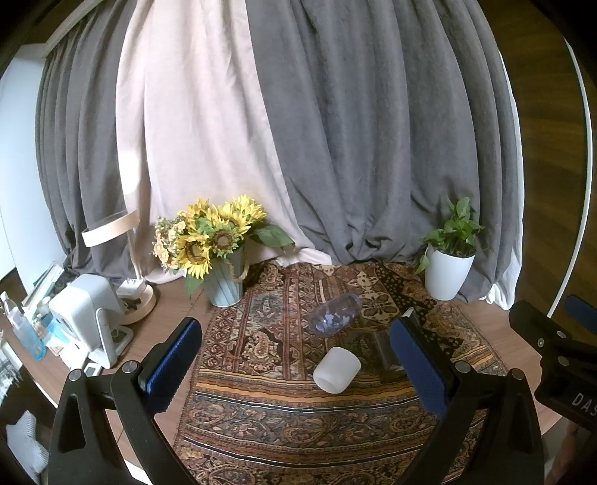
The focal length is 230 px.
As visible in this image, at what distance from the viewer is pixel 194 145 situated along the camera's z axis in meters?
0.517

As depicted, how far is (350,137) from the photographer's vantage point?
1.595 ft

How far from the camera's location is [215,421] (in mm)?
297

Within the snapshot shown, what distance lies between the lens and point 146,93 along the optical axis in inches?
16.88

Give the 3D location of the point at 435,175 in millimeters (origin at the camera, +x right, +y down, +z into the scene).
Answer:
(372, -207, 504)

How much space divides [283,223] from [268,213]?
5.4 cm

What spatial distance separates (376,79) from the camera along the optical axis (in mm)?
410

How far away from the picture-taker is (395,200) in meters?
0.514

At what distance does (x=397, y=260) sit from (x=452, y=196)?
26.1 centimetres

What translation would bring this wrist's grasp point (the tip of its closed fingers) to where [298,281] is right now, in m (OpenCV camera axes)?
(0.008, 0.052, 0.553)

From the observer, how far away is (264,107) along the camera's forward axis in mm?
530

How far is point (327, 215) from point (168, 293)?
0.546 meters

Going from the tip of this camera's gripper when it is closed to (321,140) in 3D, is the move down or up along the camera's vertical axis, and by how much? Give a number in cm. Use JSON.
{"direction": "up", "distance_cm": 29.4}

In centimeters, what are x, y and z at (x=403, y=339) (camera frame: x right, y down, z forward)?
(4.9, 4.0, 9.2)

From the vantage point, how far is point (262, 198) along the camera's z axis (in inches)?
22.98

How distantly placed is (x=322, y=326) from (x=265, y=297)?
0.665 feet

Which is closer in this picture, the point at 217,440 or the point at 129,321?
the point at 217,440

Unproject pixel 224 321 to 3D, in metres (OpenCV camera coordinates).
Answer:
(-0.179, 0.170, 0.537)

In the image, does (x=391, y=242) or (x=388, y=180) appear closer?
(x=388, y=180)

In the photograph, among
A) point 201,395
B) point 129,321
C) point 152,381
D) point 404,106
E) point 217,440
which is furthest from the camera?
point 129,321

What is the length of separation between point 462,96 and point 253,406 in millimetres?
799

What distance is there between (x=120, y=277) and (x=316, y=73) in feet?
3.103

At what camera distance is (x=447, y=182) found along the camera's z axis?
0.489 metres

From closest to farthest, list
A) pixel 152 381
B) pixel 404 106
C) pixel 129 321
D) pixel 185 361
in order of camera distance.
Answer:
1. pixel 152 381
2. pixel 185 361
3. pixel 404 106
4. pixel 129 321

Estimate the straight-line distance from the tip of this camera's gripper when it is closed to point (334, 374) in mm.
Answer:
271

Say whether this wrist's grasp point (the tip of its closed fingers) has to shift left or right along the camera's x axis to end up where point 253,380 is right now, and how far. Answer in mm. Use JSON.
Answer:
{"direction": "left", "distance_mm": 82}
